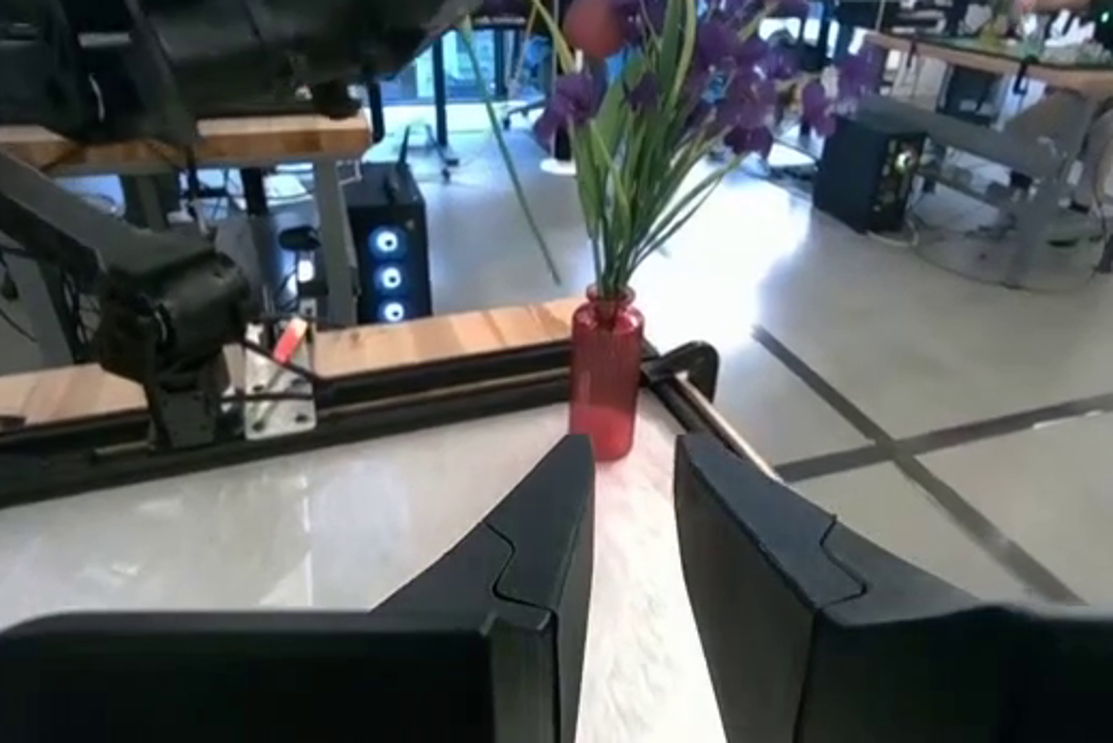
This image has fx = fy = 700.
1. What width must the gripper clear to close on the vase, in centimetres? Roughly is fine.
5 cm.
